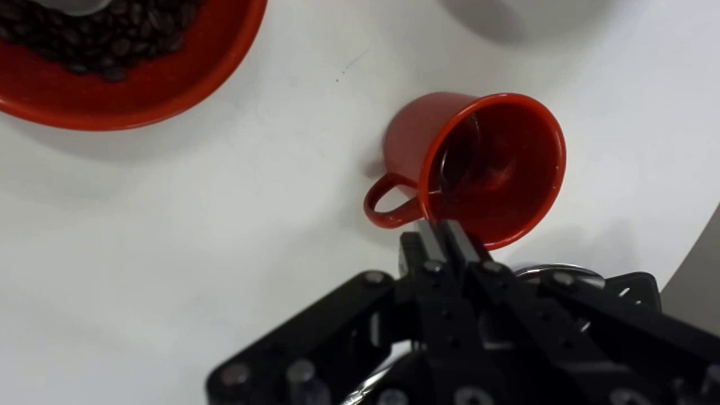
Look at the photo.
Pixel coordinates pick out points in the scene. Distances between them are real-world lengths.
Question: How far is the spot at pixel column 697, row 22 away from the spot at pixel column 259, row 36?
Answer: 33.5 centimeters

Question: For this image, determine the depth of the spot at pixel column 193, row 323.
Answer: 30.4 centimeters

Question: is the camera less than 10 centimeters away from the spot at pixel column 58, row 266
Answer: nope

